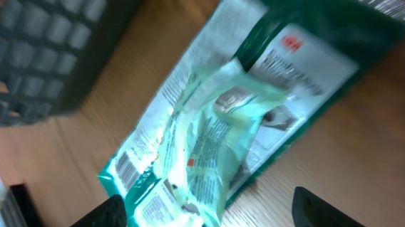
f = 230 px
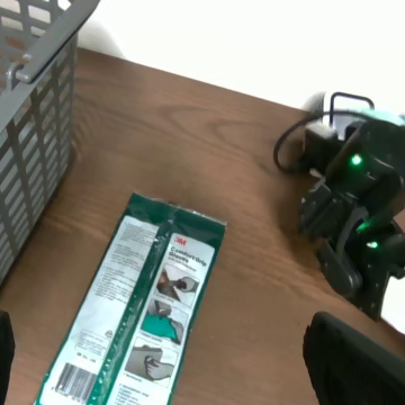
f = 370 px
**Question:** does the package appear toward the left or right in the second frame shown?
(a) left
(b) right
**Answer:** (a) left

